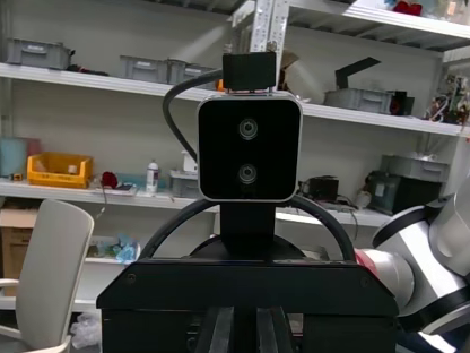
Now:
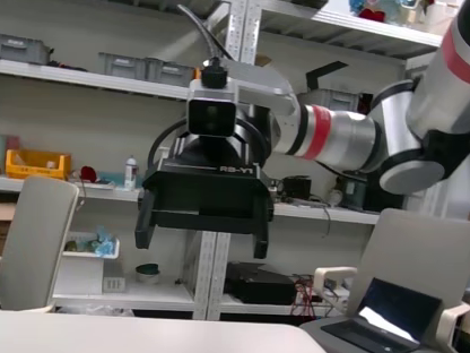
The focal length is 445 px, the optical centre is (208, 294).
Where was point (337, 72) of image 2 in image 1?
[368, 70]
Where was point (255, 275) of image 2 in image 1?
hidden
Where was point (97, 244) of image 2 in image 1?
[118, 250]
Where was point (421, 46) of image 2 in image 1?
[461, 40]
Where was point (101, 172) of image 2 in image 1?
[122, 174]
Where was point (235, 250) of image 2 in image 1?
hidden
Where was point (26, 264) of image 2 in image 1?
[41, 295]
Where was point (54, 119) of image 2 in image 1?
[76, 121]
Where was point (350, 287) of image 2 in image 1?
hidden
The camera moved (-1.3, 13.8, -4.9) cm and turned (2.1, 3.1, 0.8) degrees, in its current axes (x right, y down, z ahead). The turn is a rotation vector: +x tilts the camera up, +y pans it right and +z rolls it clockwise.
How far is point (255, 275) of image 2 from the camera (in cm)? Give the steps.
Match in image 1: hidden, so can't triangulate
Estimated depth ≈ 310.2 cm
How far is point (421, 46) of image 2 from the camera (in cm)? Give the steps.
Match in image 1: (461, 40)
Lens distortion: too large to triangulate
Estimated depth ≈ 272.8 cm
